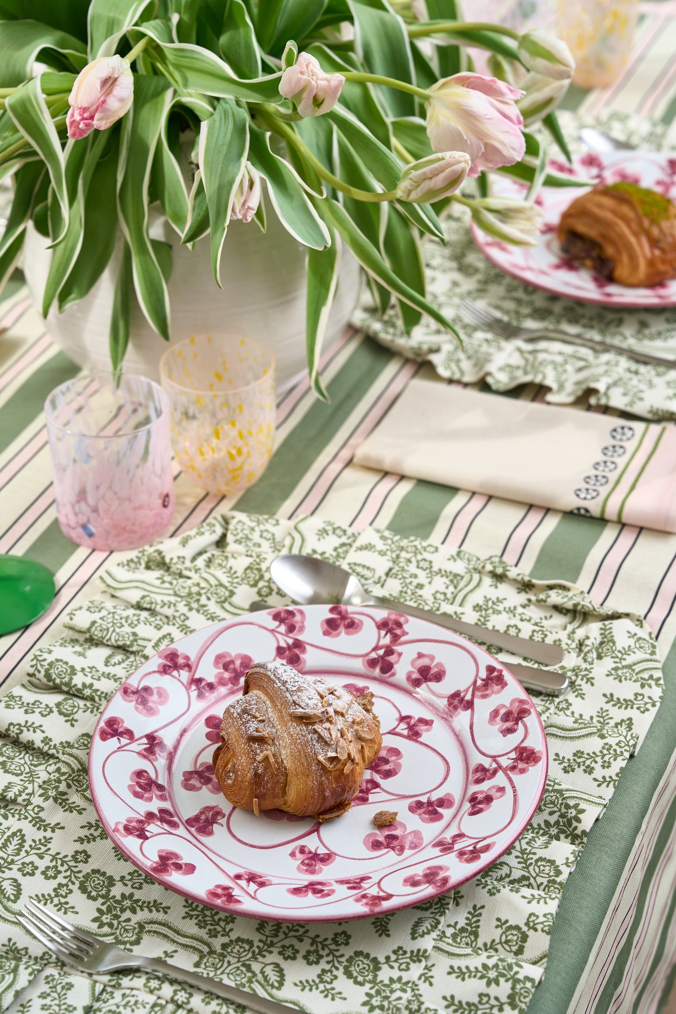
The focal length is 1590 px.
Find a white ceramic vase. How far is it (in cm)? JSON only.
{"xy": [203, 301], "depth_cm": 108.6}
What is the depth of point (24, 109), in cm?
94.6
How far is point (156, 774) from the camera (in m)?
0.879
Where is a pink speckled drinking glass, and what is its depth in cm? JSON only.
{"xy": [112, 460], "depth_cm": 103.8}
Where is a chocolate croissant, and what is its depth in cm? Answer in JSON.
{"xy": [295, 743], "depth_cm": 84.9}
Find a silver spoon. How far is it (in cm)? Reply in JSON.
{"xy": [352, 592], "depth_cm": 101.5}
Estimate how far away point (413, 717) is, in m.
0.918
